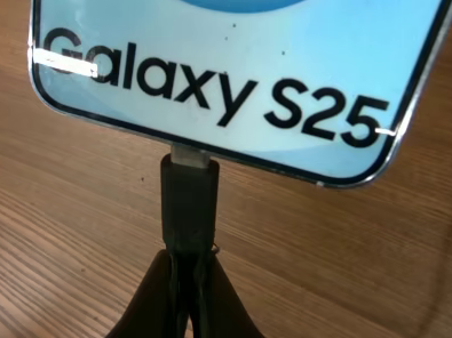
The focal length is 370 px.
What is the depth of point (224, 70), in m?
0.065
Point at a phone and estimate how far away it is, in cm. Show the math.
Pixel: (235, 41)
Edges: (29, 57), (434, 57)
Apparent size = 434 - 29 = 405 px
Physical size ~ 7.2 cm
Distance = focal length * physical size / apparent size = 370 * 7.2 / 405 = 6.6 cm
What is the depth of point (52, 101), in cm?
7.6
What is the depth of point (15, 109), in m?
0.403
